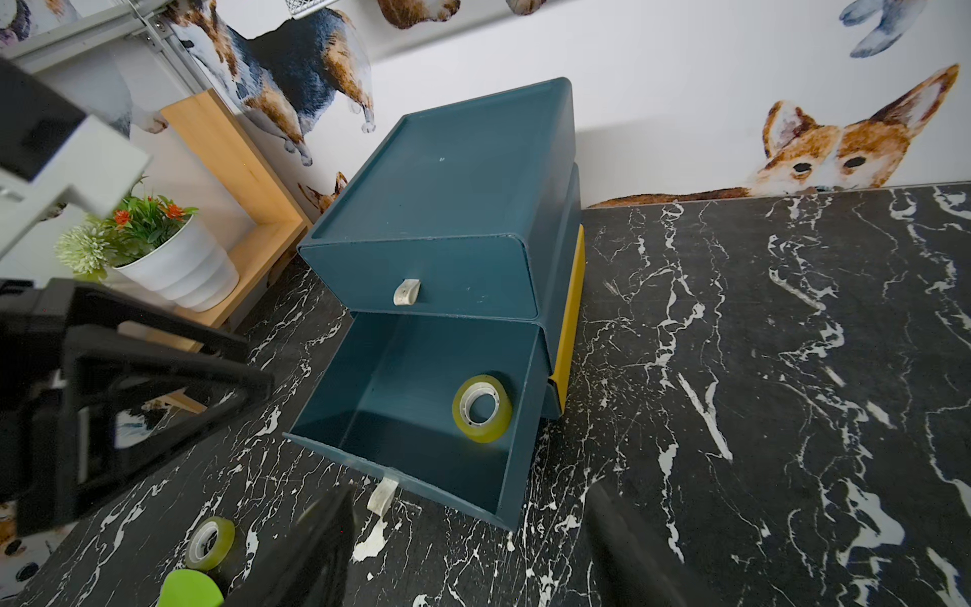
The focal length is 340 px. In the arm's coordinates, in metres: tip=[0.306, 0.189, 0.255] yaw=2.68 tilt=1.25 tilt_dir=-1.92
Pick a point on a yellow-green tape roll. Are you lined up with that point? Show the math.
Yellow-green tape roll: at (483, 384)
Going straight down, the gripper lands at: (571, 603)
Error right in the picture ≈ -0.040 m
Error up in the picture ≈ 0.129 m
Picture right, in the arm's axes = (cos(yaw), sin(yaw)) = (cos(2.68), sin(2.68)) = (-0.895, 0.445)
Picture up, in the arm's axes = (-sin(yaw), cos(yaw)) = (-0.445, -0.895)
Move = error right × picture right + error up × picture up = -0.040 × (-0.895, 0.445) + 0.129 × (-0.445, -0.895) = (-0.022, -0.133) m
New position = tip + move = (0.306, 0.189) + (-0.022, -0.133) = (0.284, 0.056) m
Length of the move = √((-0.022)² + (-0.133)²) = 0.135 m
Lined up (within 0.02 m)? 0.135 ≥ 0.02, so no
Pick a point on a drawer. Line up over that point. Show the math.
Drawer: at (376, 416)
Going straight down, the gripper lands at: (571, 603)
Error right in the picture ≈ -0.153 m
Error up in the picture ≈ 0.127 m
Picture right, in the arm's axes = (cos(yaw), sin(yaw)) = (cos(2.68), sin(2.68)) = (-0.895, 0.445)
Picture up, in the arm's axes = (-sin(yaw), cos(yaw)) = (-0.445, -0.895)
Move = error right × picture right + error up × picture up = -0.153 × (-0.895, 0.445) + 0.127 × (-0.445, -0.895) = (0.080, -0.182) m
New position = tip + move = (0.306, 0.189) + (0.080, -0.182) = (0.386, 0.007) m
Length of the move = √(0.080² + (-0.182)²) = 0.199 m
Lined up before the move (within 0.02 m)? 0.199 ≥ 0.02, so no
